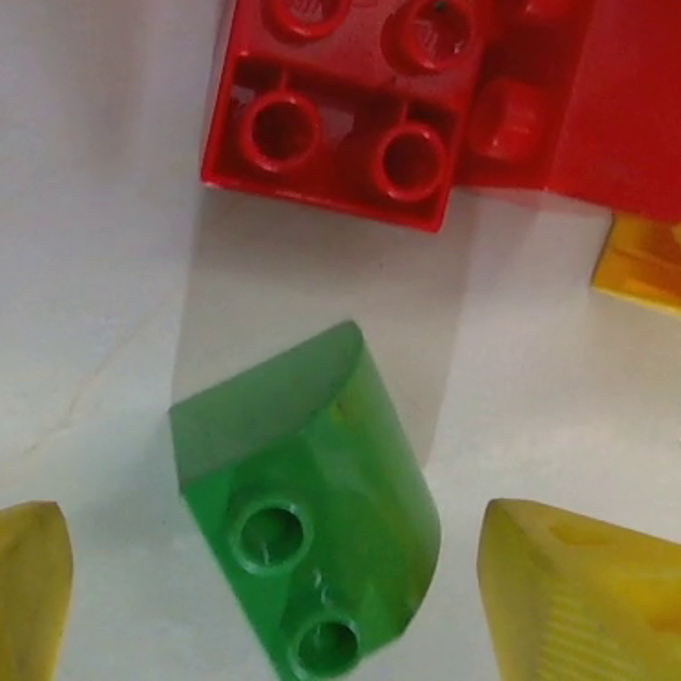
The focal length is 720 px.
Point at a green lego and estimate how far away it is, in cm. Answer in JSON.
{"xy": [303, 486], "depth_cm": 8.2}
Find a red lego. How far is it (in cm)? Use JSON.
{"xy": [360, 30], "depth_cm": 8.5}
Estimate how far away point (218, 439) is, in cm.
9.1
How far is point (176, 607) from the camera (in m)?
0.113
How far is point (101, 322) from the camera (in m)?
0.105
